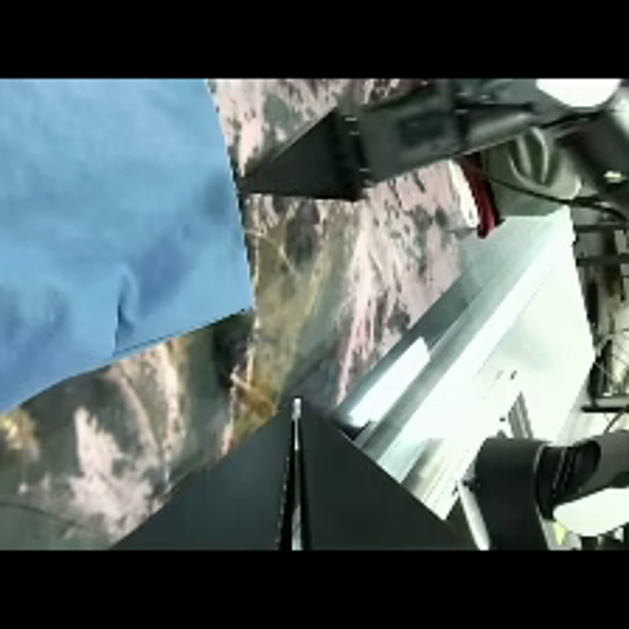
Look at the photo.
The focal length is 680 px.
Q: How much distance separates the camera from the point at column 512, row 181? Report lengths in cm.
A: 78.4 cm.
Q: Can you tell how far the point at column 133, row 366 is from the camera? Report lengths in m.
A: 0.438 m.
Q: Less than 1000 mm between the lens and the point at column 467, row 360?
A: Yes.
